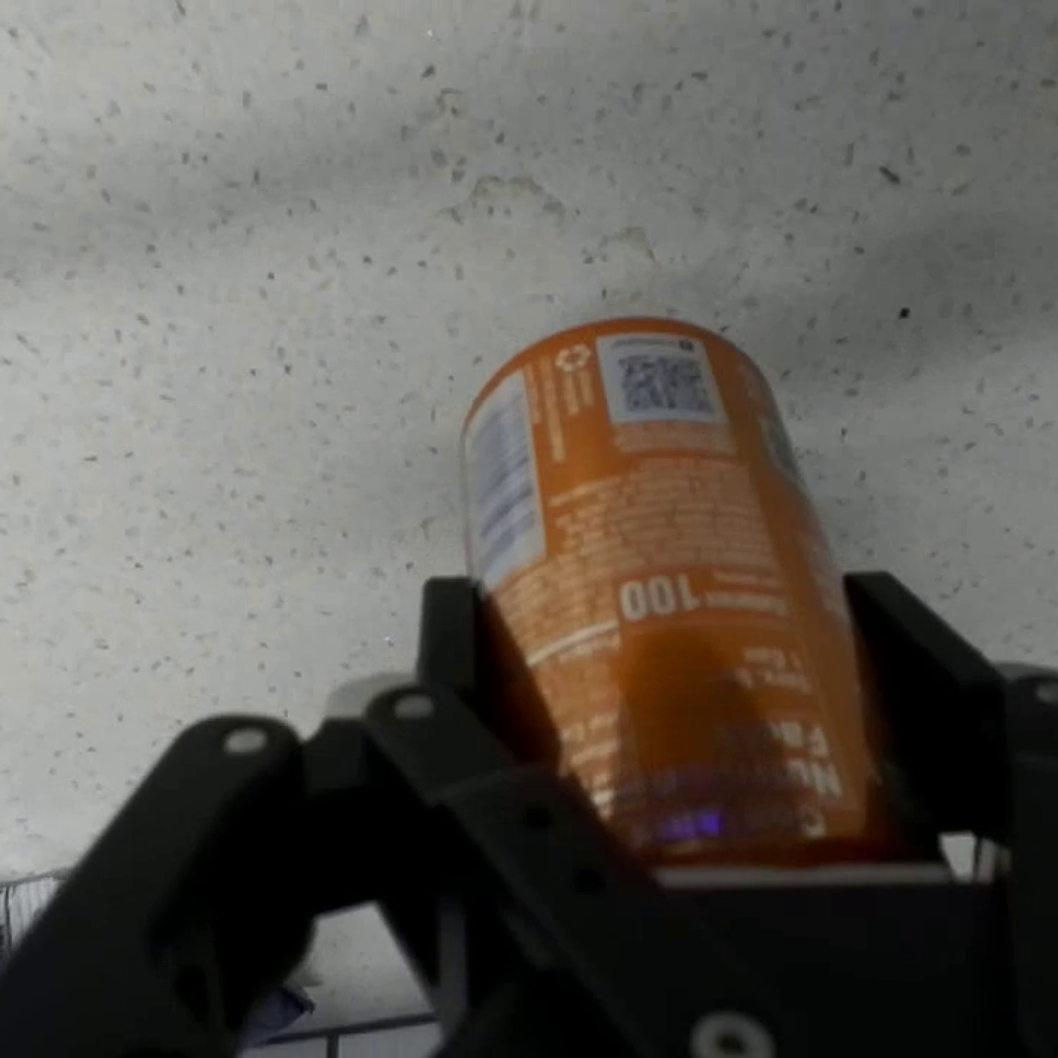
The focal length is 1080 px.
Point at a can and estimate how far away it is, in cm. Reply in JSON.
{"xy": [653, 492], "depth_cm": 14.0}
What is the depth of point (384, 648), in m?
0.316
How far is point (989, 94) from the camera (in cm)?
23.1
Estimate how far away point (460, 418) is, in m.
0.272
